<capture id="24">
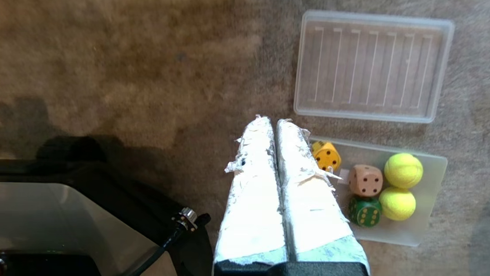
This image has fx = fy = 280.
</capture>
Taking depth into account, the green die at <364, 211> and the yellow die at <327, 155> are 14.0 cm apart.
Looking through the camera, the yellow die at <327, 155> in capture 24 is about 51.1 cm away.
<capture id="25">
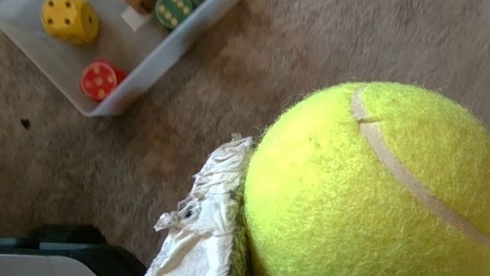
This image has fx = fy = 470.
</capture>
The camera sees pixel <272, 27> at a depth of 67.0 cm.
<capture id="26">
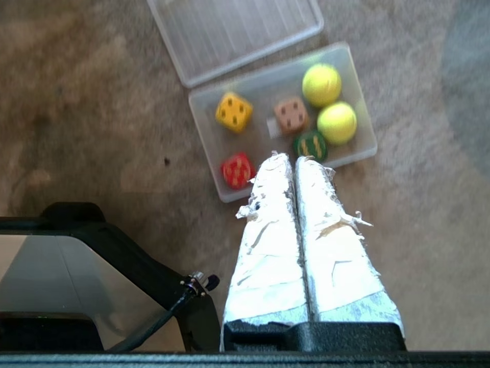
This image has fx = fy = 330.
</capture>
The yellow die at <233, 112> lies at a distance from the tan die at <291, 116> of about 9.6 cm.
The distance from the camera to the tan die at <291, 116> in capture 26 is 54.5 cm.
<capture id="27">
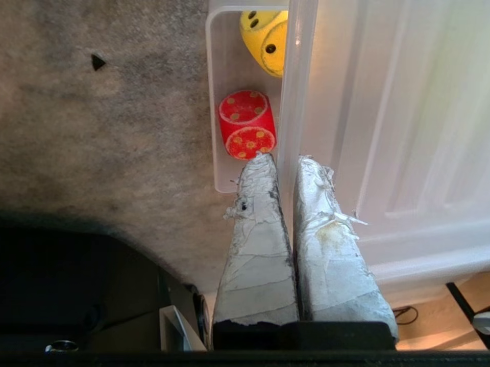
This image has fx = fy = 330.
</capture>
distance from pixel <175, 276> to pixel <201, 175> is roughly 32.4 cm
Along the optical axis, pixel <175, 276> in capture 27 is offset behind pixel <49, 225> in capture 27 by 20.4 cm.
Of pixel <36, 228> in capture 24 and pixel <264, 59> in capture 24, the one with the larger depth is pixel <264, 59> in capture 24.
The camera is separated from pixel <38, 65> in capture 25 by 65.3 cm.
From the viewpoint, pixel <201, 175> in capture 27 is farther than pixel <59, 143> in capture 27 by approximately 7.5 cm.
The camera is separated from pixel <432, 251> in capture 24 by 61.6 cm.
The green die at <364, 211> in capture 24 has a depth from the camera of 53.8 cm.
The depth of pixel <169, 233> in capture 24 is 38.6 cm.
